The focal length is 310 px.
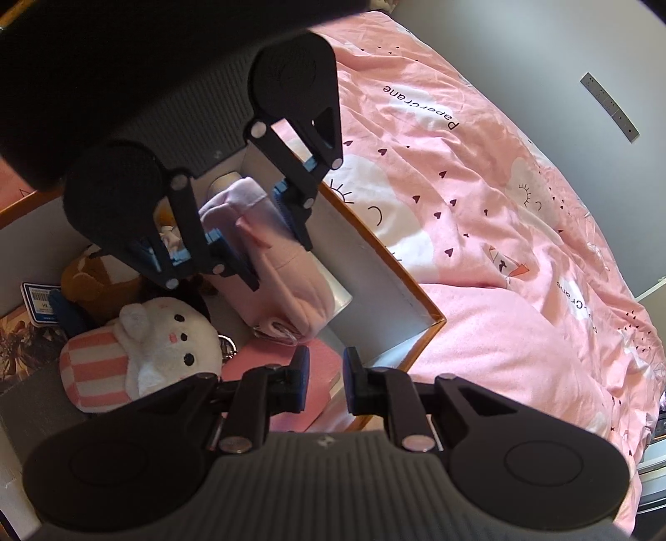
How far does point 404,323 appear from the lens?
21.4 centimetres

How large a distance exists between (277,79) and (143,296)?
0.173m

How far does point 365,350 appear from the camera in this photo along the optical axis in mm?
261

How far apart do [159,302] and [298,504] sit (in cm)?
17.8

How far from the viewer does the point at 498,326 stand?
10.54 inches

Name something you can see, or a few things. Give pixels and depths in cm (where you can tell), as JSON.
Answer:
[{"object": "barcoded label", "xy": [40, 301]}, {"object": "pouch", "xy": [271, 261], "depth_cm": 18.4}, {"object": "white cylinder", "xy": [339, 298], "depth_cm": 22.5}, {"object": "brown plush", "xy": [99, 279], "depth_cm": 16.6}]

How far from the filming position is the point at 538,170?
58.9 cm

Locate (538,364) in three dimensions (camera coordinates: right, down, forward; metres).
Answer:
(0.208, 0.086, 0.246)

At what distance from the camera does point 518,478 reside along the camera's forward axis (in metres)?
0.040

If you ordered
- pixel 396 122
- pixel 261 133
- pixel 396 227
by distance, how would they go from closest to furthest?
pixel 261 133
pixel 396 227
pixel 396 122

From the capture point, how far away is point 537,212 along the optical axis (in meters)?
0.541

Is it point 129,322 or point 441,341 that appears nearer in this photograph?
point 129,322

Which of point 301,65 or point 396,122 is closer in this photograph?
point 301,65

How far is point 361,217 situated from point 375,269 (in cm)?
14.1

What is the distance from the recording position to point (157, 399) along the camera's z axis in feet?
0.224

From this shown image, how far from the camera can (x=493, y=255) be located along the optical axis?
402mm

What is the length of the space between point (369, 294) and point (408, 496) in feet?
0.615

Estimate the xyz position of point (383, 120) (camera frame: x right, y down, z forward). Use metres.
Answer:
(0.097, -0.273, 0.482)
